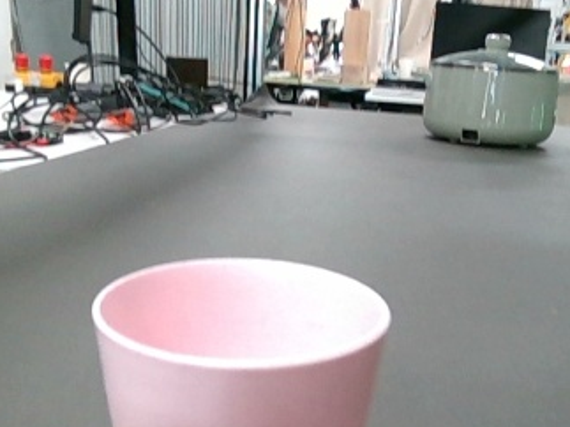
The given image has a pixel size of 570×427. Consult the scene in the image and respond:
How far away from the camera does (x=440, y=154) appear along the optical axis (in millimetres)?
1119

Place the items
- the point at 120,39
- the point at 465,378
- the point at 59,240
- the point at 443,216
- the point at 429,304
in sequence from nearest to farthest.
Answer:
the point at 465,378 → the point at 429,304 → the point at 59,240 → the point at 443,216 → the point at 120,39

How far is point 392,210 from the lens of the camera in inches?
26.59

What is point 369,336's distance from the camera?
157 mm

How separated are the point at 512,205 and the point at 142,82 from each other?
99.3 cm

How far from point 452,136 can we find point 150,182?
69.4cm

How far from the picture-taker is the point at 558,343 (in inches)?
14.41

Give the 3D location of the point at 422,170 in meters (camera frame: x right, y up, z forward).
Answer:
(0.189, 0.058, 0.942)

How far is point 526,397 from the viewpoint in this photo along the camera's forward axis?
301 mm

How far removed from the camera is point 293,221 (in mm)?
614

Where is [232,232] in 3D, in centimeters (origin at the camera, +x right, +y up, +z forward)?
(-4.3, -1.6, 56.7)

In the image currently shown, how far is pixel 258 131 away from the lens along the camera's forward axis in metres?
1.297

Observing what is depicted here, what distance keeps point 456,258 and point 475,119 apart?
765mm

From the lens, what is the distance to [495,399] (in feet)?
0.976

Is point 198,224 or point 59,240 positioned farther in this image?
point 198,224

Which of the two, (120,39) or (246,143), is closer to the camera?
(246,143)

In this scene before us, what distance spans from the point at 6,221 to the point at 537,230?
1.524ft

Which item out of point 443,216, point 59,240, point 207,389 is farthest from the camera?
point 443,216

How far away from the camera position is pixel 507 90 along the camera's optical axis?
120.9cm

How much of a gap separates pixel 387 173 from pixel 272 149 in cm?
23.4

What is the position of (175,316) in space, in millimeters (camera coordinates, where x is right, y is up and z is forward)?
(-33, -31, 204)

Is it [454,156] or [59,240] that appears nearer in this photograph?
[59,240]

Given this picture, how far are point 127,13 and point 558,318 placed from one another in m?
1.325
